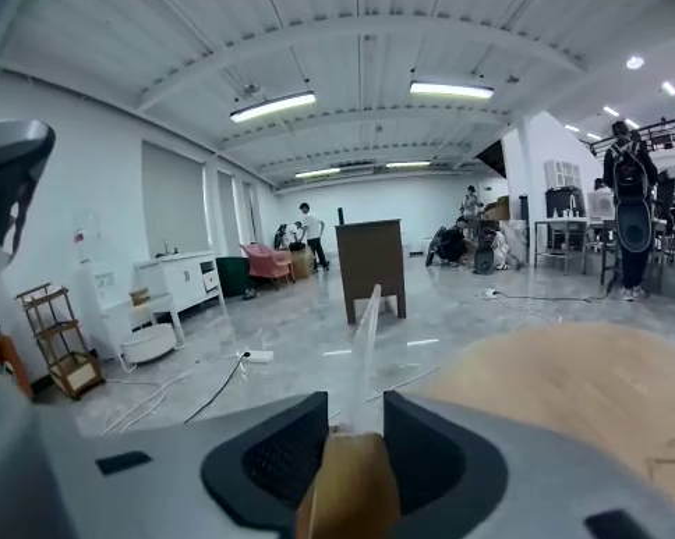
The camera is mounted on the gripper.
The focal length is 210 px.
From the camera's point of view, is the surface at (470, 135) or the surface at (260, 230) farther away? The surface at (260, 230)
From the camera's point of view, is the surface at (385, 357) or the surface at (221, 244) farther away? The surface at (221, 244)
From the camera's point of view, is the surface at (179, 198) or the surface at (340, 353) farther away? The surface at (179, 198)
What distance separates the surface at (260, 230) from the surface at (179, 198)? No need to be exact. 8 feet
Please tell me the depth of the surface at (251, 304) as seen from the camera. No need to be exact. 9 feet
